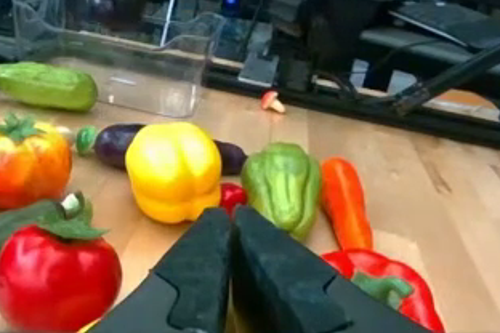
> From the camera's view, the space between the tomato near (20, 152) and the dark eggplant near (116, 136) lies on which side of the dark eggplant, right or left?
left
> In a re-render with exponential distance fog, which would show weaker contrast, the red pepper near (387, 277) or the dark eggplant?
the dark eggplant
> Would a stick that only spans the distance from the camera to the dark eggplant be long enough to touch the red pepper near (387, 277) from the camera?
yes
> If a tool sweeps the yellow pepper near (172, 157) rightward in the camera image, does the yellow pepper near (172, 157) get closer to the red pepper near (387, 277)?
yes
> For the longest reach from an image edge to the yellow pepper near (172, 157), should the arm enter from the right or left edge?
right
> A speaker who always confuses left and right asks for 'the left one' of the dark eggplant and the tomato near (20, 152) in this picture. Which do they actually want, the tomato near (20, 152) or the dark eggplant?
the dark eggplant
